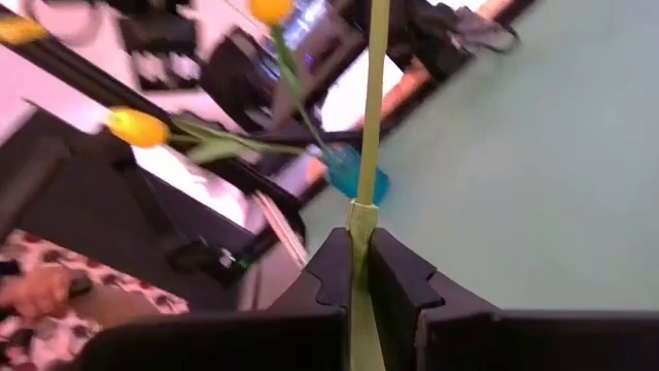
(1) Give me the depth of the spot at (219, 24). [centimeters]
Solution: ~246.9 centimeters
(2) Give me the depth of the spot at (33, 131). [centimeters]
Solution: ~192.4 centimeters
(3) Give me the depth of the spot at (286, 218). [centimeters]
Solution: ~60.4 centimeters
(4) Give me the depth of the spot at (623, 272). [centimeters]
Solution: ~23.4 centimeters
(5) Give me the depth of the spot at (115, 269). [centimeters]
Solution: ~194.6 centimeters
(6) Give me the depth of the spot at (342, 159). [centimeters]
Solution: ~47.2 centimeters
